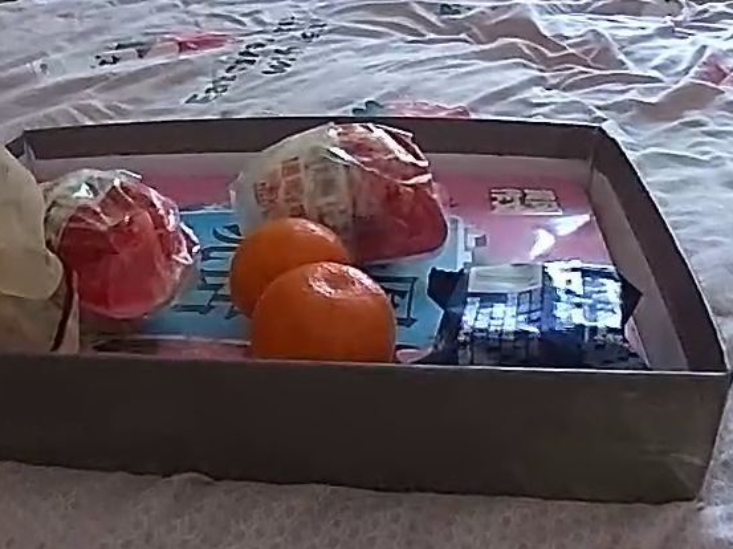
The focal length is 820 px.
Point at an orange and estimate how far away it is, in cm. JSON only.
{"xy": [320, 308], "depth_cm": 21.8}
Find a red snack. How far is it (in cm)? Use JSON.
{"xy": [129, 255], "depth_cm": 24.3}
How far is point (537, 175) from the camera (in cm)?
37.8
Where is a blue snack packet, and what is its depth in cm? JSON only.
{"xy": [504, 314], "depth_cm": 21.2}
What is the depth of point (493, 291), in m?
0.23
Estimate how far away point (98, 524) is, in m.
0.20
